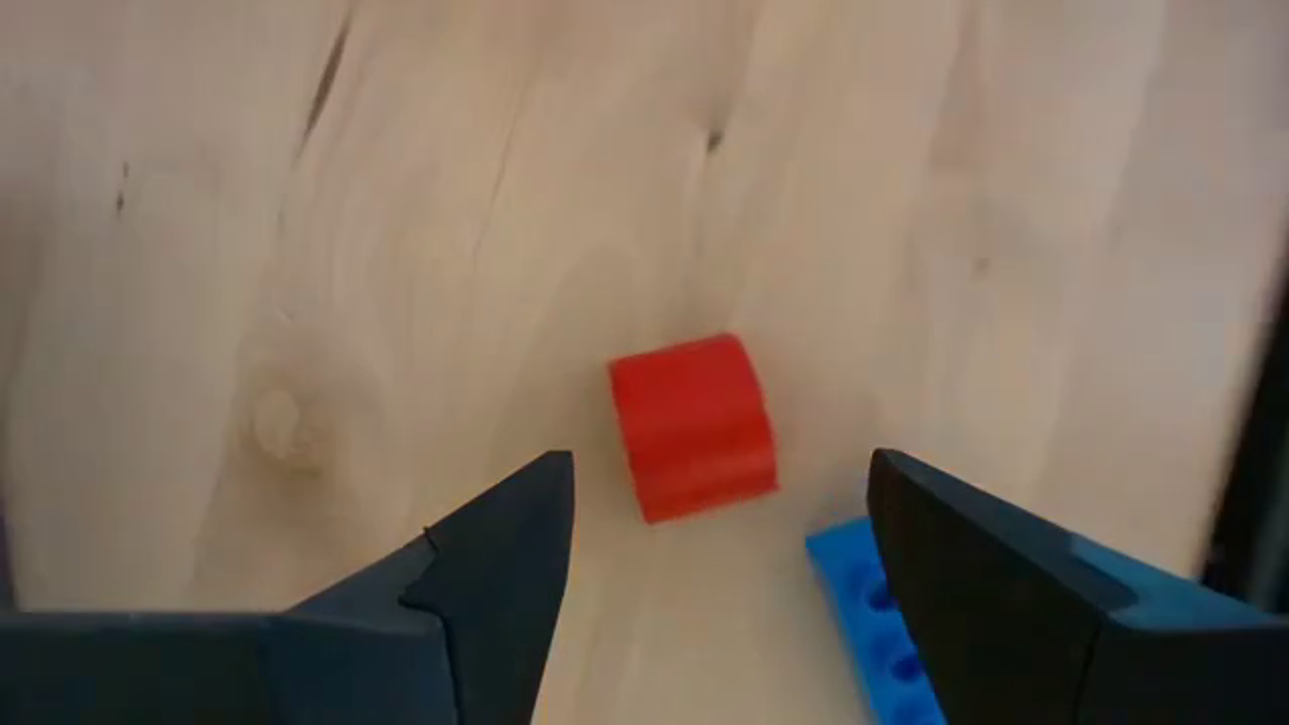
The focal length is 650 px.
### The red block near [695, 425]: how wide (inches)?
1.3 inches

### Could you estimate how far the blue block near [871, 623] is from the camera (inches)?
6.0 inches

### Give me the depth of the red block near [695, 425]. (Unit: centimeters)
14.2 centimeters

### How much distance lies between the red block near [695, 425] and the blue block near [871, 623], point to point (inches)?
2.5 inches

